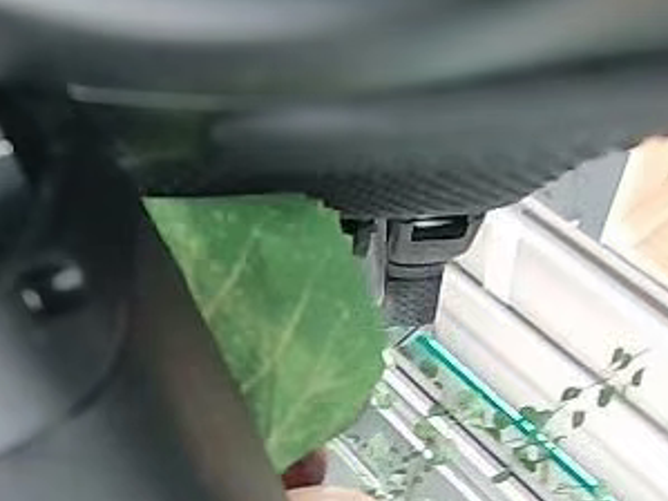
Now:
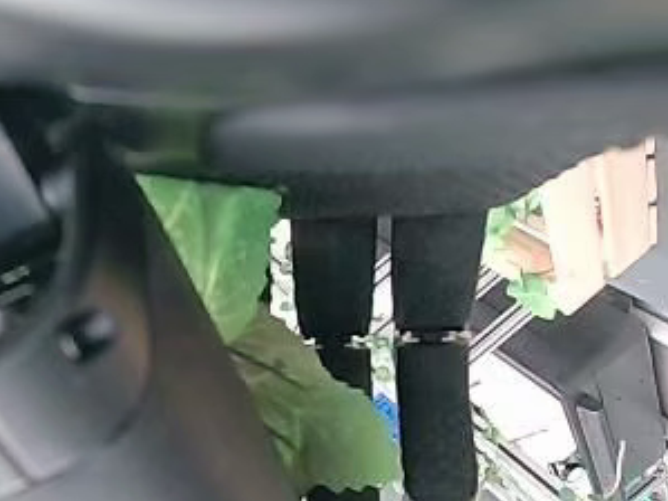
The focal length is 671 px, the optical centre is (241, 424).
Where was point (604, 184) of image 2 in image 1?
out of view
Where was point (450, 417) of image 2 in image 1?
hidden
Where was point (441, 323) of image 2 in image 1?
hidden
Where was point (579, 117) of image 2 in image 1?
on the gripper
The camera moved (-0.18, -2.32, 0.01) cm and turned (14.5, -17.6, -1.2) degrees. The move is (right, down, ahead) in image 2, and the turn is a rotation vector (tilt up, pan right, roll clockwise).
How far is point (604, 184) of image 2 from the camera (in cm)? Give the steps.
Same point in image 1: out of view, so can't triangulate
Estimated depth ≈ 68.8 cm
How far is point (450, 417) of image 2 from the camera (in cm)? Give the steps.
Same point in image 1: hidden, so can't triangulate
Estimated depth ≈ 14.3 cm
